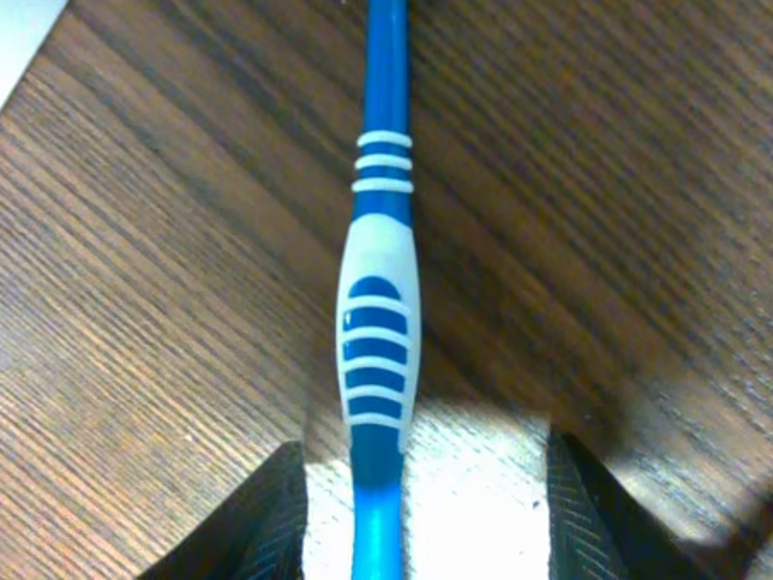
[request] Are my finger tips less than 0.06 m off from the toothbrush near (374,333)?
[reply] yes
